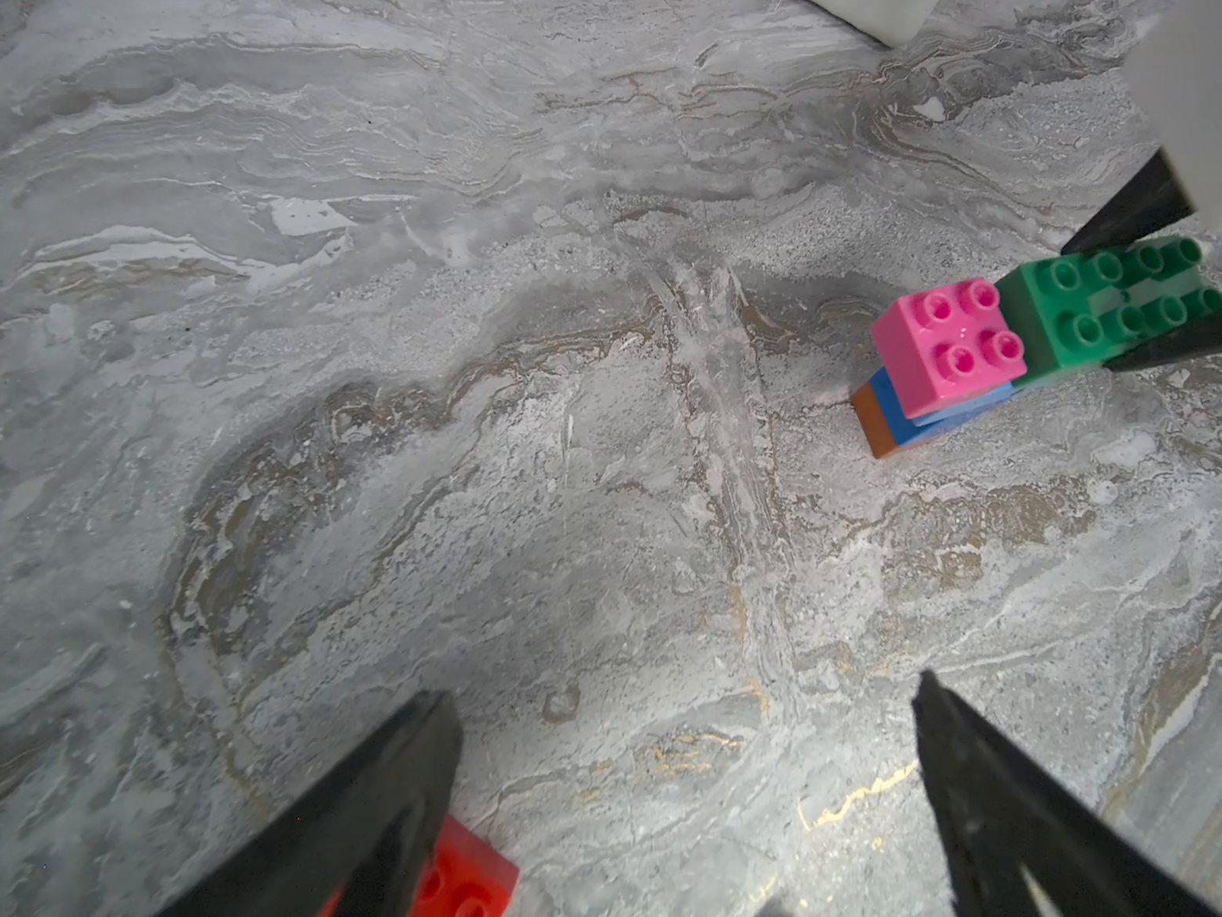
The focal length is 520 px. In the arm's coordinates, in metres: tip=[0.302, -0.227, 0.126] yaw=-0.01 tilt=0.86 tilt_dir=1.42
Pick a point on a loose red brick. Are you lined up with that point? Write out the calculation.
Loose red brick: at (471, 872)
Going straight down, the gripper lands at: (644, 685)
Offset right in the picture ~ -0.054 m
Offset up in the picture ~ -0.048 m
Picture right, in the arm's axes = (cos(yaw), sin(yaw)) = (cos(-0.01), sin(-0.01)) = (1.000, -0.010)
Picture up, in the arm's axes = (-sin(yaw), cos(yaw)) = (0.010, 1.000)
Move = offset right * picture right + offset up * picture up = -0.054 * (1.000, -0.010) + (-0.048) * (0.010, 1.000) = (-0.054, -0.047) m
Target = tip + move = (0.302, -0.227) + (-0.054, -0.047) = (0.248, -0.274) m
Length of the move = sqrt((-0.054)**2 + (-0.047)**2) = 0.072 m
Lined up (within 0.02 m)? 0.072 >= 0.02, so no
